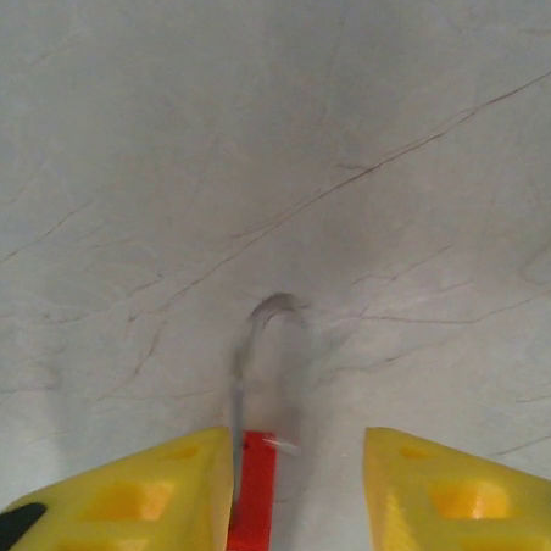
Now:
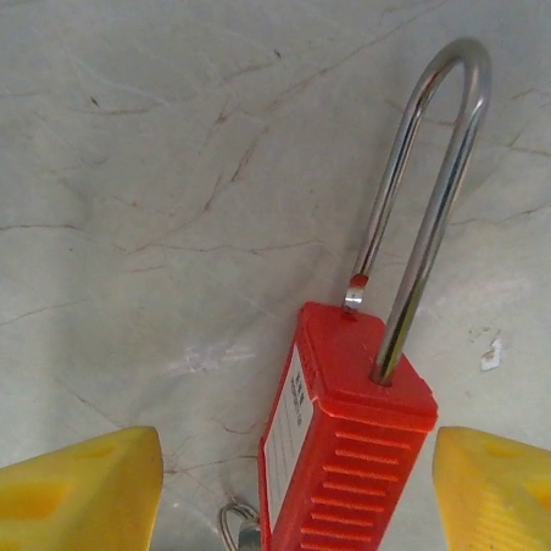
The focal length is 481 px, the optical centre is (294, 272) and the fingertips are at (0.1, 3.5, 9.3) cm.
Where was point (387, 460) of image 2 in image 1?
out of view
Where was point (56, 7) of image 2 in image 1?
[10, 266]
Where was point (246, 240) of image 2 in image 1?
[169, 391]
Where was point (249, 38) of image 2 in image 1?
[138, 268]
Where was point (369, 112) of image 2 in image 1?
[237, 304]
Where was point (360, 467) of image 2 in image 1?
out of view
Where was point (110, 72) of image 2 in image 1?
[51, 298]
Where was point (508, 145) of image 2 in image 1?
[359, 315]
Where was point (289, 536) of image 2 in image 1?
out of view
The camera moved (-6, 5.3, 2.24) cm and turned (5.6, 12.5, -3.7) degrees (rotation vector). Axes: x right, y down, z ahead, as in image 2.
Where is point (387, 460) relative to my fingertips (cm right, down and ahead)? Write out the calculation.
In image 1: out of view, so can't triangulate
Depth by eye ≈ 8.2 cm
Right of the camera = (x - centre x) · depth / focal length = (387 - 294) · 8.2 / 481 = 1.6 cm
Down from the camera = (y - centre y) · depth / focal length = (460 - 272) · 8.2 / 481 = 3.2 cm
Offset = (right, down, depth) - fingertips = (1.6, 3.2, 8.2) - (0.1, 3.5, 9.3) = (1.5, -0.3, -1.1) cm
Would closing now pinch that exact spot? yes
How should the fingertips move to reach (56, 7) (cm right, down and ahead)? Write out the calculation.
In image 1: (10, 266)
Lens distortion: small
With the camera's turn undone = (10, 266) rotated by (-5.6, -12.5, 3.7) degrees = (-157, 291)
Parallax in y = 291 - 7 = 284 px
Pixels from centre = 291 - 272 = 19 px
Depth = (focal length · move down - pixels from centre · move ahead) / parallax = (481 · 5.3 - 19 · 2.24) / 284 = (2549.3 - 42.56) / 284 = 2506.74 / 284 = 8.8 cm
Right of the camera = (x - centre x) · depth / focal length = (56 - 294) · 8.8 / 481 = -4.4 cm
Down from the camera = (y - centre y) · depth / focal length = (7 - 272) · 8.8 / 481 = -4.8 cm
Offset = (right, down, depth) - fingertips = (-4.4, -4.8, 8.8) - (0.1, 3.5, 9.3) = (-4.5, -8.3, -0.5) cm
Would closing now pinch that exact spot? no
